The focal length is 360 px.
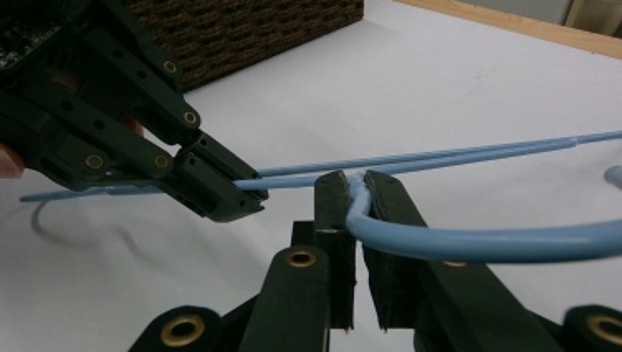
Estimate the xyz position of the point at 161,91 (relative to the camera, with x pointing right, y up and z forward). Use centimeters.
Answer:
(-5.8, 3.3, 14.3)

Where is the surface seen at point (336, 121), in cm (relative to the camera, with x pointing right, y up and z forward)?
(2.0, 4.1, 26.9)

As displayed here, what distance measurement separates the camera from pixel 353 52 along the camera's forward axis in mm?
350

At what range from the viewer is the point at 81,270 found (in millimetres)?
195

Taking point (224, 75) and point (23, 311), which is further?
point (224, 75)

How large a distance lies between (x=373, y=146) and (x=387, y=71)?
105mm

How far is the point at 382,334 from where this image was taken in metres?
0.150

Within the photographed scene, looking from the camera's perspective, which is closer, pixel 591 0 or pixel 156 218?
pixel 156 218

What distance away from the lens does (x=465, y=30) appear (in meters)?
0.361

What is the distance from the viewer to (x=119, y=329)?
0.167 metres

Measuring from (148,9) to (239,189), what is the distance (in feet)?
0.661

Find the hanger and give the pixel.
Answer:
(502, 243)

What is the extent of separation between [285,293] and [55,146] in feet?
0.327

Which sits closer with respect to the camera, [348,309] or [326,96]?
[348,309]

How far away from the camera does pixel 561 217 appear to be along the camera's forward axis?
18.2 cm

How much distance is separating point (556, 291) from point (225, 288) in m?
0.152

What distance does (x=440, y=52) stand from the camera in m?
0.331

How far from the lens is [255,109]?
293mm
